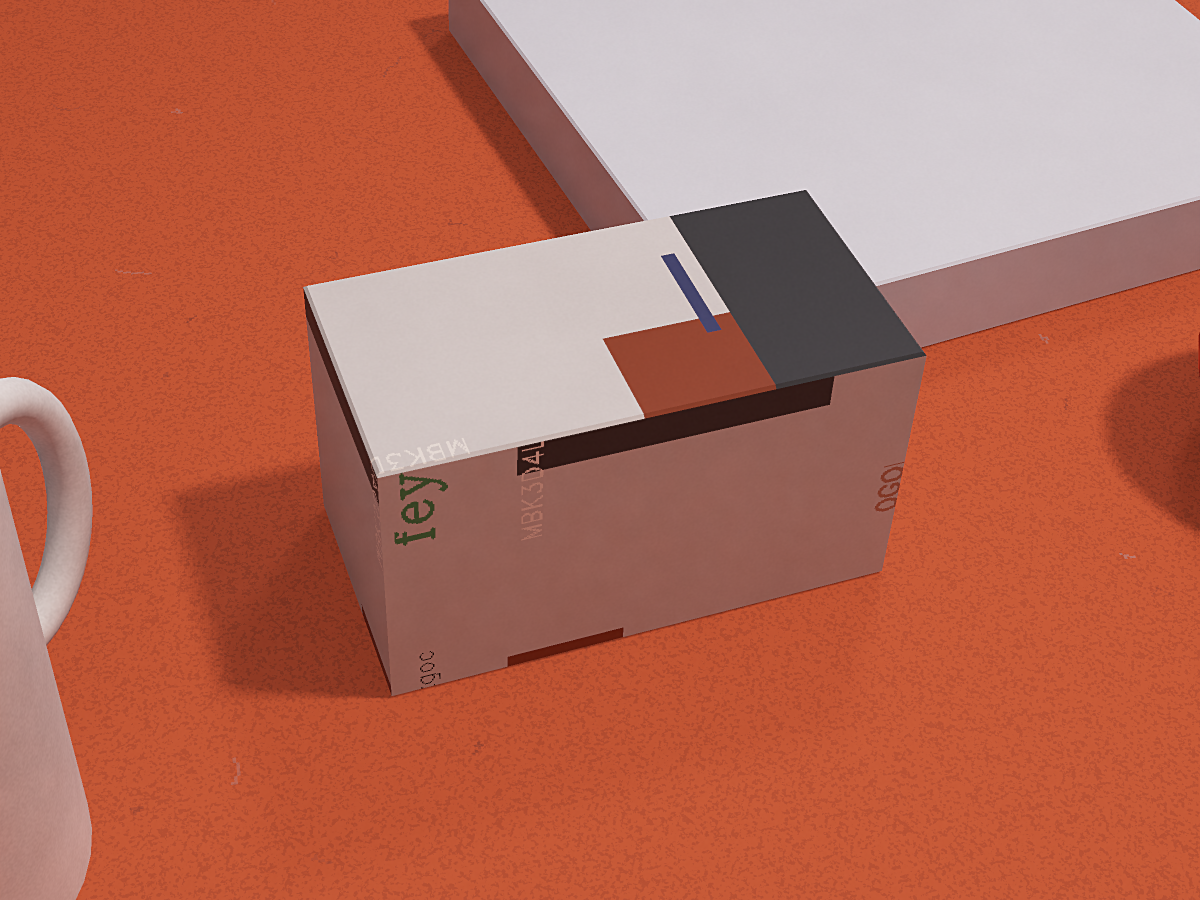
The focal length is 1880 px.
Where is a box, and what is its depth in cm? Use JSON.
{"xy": [606, 432], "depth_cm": 41.9}
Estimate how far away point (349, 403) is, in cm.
42.0
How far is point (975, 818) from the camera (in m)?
0.437
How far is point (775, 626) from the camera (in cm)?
47.8
